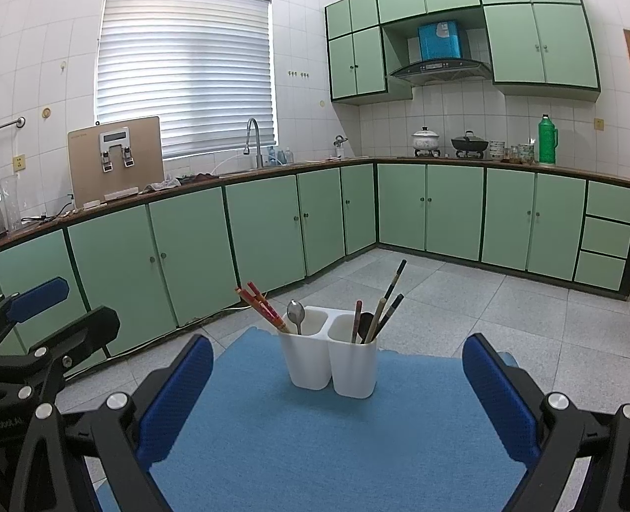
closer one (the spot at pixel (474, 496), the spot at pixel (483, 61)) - the spot at pixel (474, 496)
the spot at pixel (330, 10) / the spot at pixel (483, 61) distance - 1.55 m
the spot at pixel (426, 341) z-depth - 1.34 m
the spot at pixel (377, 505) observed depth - 0.26 m
